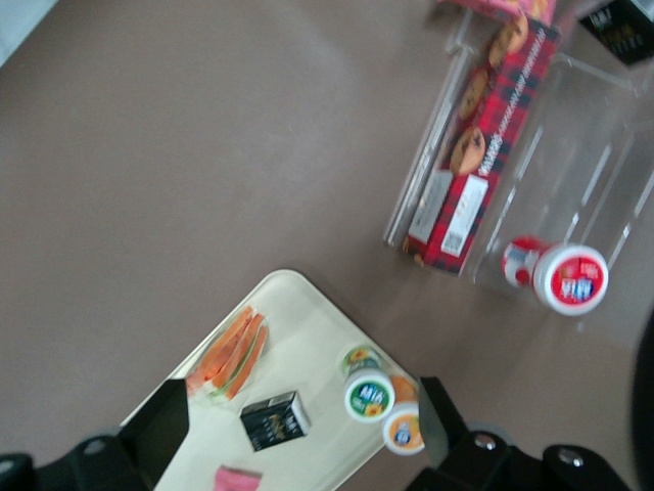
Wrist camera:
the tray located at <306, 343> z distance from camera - 49.8 centimeters
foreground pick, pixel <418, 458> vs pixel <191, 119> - pixel <191, 119>
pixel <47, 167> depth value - 45.8 centimeters
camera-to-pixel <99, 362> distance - 49.7 centimeters
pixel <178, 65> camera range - 44.4 centimeters
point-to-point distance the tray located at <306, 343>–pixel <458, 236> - 23.8 centimeters
